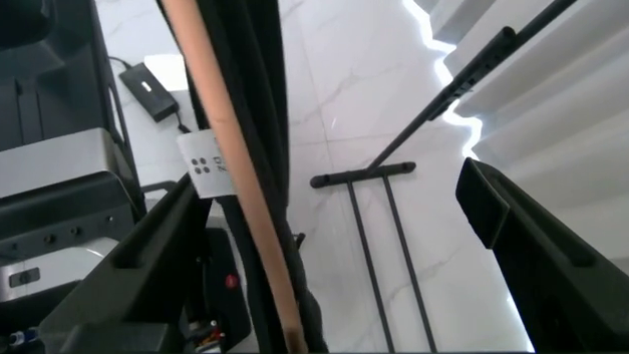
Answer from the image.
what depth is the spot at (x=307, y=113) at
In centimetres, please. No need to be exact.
123 centimeters.

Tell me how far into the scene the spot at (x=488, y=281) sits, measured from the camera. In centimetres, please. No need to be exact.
114 centimeters.

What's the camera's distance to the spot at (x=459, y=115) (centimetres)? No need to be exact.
127 centimeters.

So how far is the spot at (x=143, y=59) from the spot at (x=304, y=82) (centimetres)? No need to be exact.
59 centimeters.

